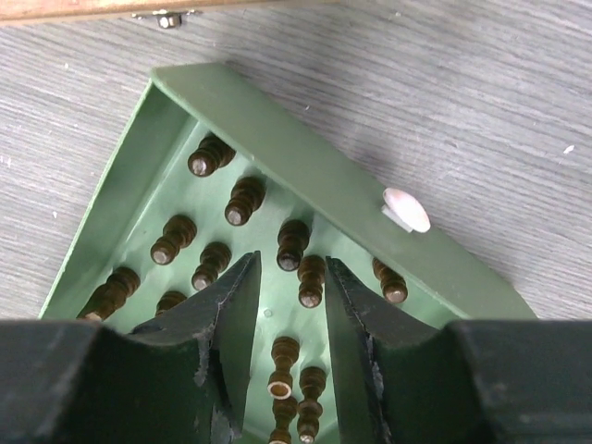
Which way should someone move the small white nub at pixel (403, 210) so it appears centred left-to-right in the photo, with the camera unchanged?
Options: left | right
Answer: left
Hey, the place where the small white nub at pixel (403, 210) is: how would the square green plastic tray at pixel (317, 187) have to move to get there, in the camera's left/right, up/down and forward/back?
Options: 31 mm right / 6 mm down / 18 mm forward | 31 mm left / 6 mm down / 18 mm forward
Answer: 31 mm right / 6 mm down / 18 mm forward
